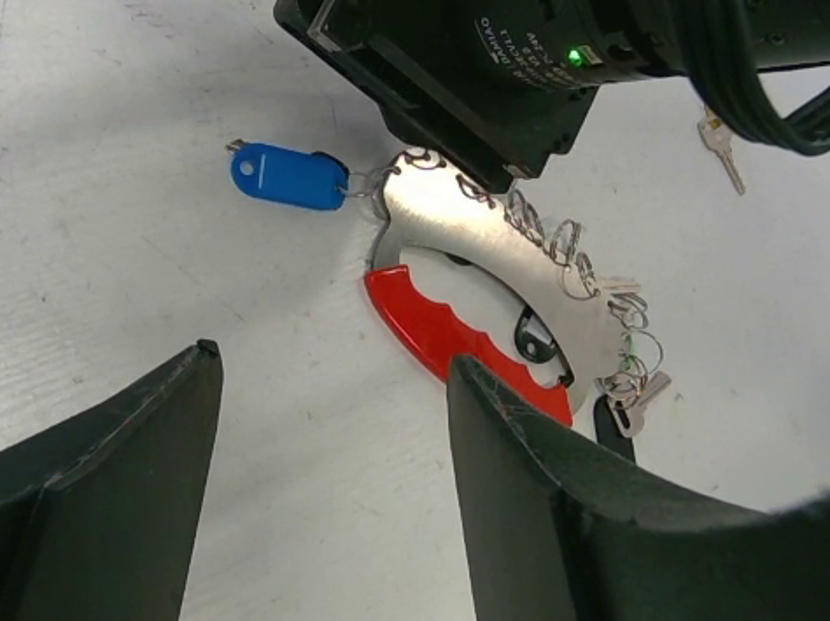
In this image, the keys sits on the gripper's right.
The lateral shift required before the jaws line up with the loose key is 232 millimeters to the right.
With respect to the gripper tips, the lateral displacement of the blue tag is 21 millimeters to the left.
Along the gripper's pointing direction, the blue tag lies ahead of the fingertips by 124 millimeters.
